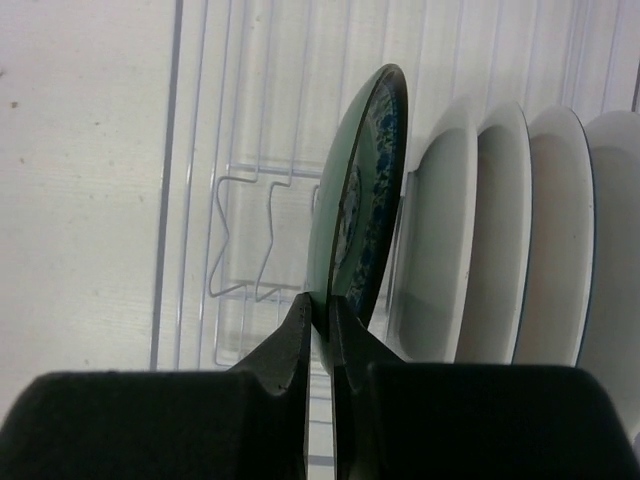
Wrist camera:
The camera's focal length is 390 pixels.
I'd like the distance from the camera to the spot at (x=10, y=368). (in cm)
34.8 centimetres
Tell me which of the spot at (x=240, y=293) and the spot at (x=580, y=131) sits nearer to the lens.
the spot at (x=580, y=131)
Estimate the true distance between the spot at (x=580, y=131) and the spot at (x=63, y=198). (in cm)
37.5 centimetres
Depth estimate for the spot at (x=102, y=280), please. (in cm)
34.2 centimetres
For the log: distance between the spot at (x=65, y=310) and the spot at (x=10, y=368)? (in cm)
7.4 centimetres
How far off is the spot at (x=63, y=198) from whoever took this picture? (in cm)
33.5 centimetres
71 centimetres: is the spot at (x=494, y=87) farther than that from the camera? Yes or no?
no
